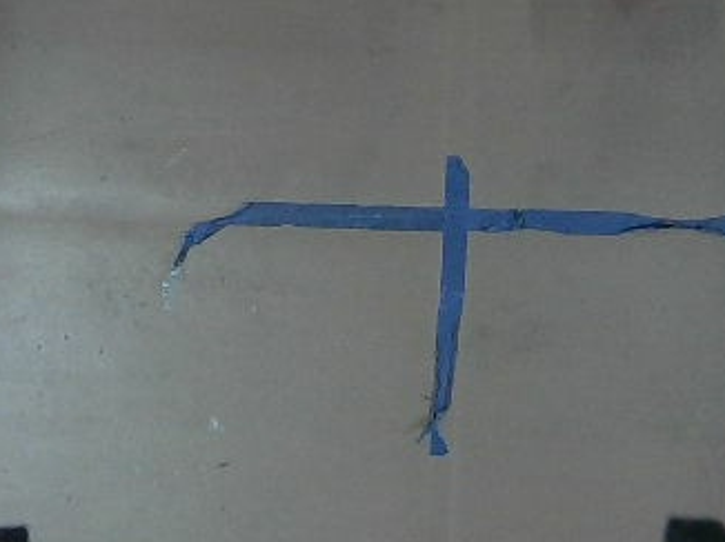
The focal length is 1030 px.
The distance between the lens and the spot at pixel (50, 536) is 0.453 metres.
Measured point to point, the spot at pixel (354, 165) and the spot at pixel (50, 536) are 0.210 metres apart.
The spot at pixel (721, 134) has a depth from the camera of 0.435 metres.
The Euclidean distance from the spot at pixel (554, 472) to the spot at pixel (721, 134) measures 0.159 metres.
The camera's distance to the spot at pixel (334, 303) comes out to 0.439 metres.
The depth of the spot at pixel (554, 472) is 0.461 metres.
